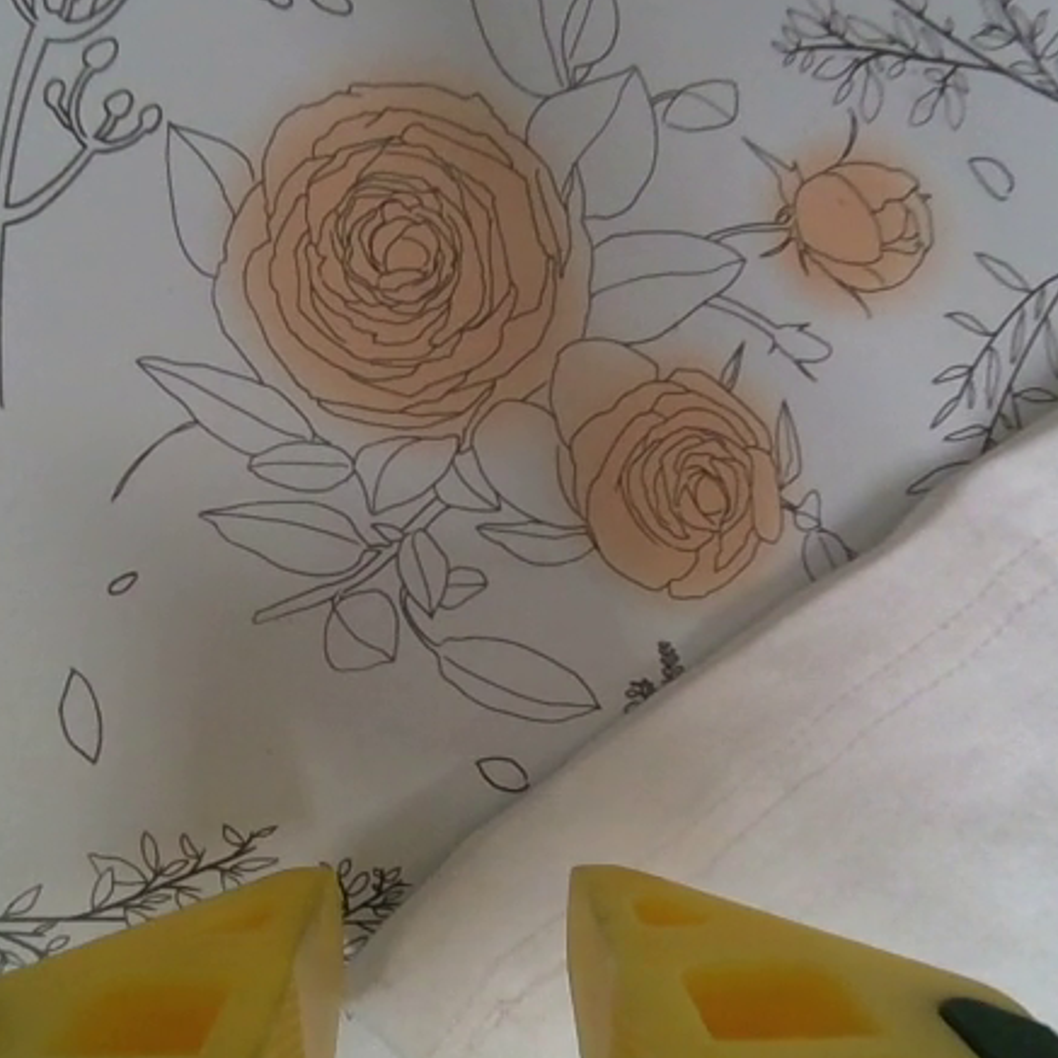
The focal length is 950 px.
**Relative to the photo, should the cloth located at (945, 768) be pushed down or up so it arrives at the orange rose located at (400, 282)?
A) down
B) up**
B)

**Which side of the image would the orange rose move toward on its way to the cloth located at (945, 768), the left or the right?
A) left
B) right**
B)

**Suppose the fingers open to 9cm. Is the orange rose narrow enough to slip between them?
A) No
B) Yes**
B)

